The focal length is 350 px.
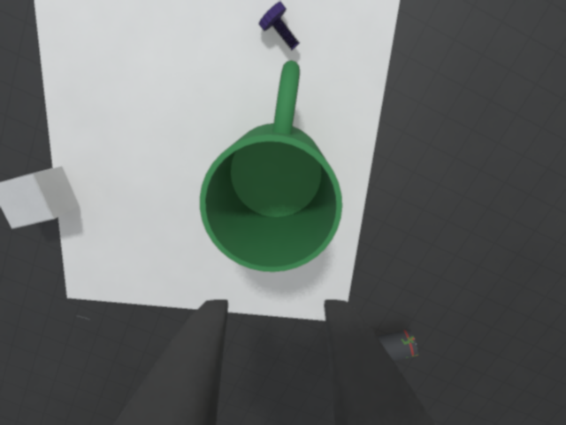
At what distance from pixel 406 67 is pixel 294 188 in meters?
0.111

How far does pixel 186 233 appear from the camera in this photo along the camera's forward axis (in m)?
0.274

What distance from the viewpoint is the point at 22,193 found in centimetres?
23.2

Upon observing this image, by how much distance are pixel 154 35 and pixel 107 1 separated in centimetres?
3.5

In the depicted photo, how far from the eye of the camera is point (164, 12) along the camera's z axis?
0.227m

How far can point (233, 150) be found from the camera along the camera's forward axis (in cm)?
16.6

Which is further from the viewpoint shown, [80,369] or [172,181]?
[80,369]

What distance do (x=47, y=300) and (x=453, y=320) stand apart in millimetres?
344

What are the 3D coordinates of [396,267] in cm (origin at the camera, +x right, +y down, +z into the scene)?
(9.2, 4.5, 28.1)

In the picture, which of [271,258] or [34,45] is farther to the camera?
[34,45]

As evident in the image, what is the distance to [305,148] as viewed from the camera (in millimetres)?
166

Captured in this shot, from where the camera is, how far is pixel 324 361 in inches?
12.22

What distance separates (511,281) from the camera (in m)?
0.284

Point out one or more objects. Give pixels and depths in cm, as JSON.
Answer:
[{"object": "bolt", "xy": [278, 24], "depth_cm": 21.7}, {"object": "cube", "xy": [36, 197], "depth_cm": 23.3}, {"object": "mug", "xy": [272, 192], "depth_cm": 25.9}]

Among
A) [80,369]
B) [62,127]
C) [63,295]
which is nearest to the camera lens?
[62,127]

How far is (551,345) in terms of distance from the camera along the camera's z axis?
0.302 m

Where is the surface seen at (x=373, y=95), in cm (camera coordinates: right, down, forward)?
(6.3, -8.1, 24.1)
